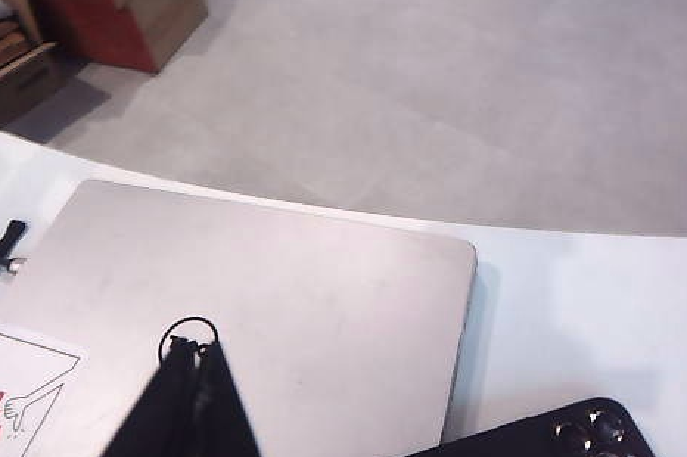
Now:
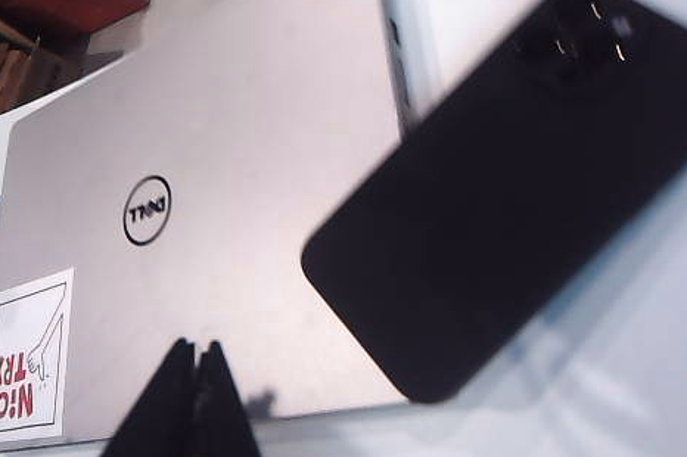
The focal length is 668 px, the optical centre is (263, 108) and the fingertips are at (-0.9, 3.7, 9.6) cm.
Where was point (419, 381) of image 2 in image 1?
out of view
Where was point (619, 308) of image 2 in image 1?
out of view
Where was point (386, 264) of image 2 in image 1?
out of view
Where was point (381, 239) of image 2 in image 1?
out of view
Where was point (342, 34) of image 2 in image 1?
[423, 318]
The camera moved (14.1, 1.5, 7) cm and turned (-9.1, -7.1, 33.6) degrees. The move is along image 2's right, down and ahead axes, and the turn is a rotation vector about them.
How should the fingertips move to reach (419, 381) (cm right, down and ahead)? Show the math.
In image 1: out of view, so can't triangulate
Depth ≈ 23.5 cm
Right of the camera = (x − centre x) × depth / focal length = (419 − 263) × 23.5 / 668 = 5.5 cm
Down from the camera = (y − centre y) × depth / focal length = (381 − 108) × 23.5 / 668 = 9.6 cm
Offset = (right, down, depth) − fingertips = (5.5, 9.6, 23.5) − (-0.9, 3.7, 9.6) = (6.4, 5.9, 13.9) cm
Is that point where the fingertips would close? no
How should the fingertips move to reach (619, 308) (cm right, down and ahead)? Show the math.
In image 1: out of view, so can't triangulate
Depth ≈ 22.6 cm
Right of the camera ≈ 11.9 cm
Down from the camera ≈ 6.7 cm
Offset = (right, down, depth) − fingertips = (11.9, 6.7, 22.6) − (-0.9, 3.7, 9.6) = (12.8, 3.0, 13.0) cm
Is that point where the fingertips would close? no
